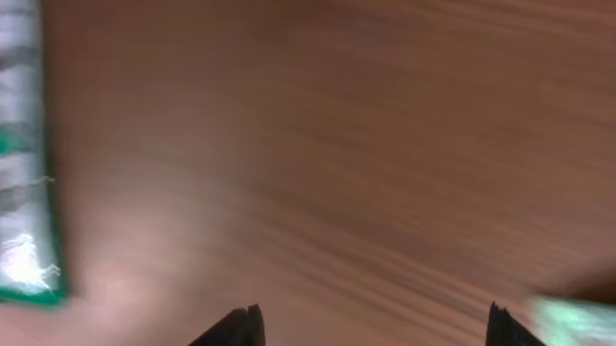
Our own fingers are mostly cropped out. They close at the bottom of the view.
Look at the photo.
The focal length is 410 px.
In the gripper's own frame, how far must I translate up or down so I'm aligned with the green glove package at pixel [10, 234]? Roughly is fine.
10 centimetres down
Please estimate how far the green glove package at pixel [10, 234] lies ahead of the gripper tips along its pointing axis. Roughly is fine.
21 centimetres
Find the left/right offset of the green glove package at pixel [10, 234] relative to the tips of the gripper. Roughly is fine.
29 centimetres left
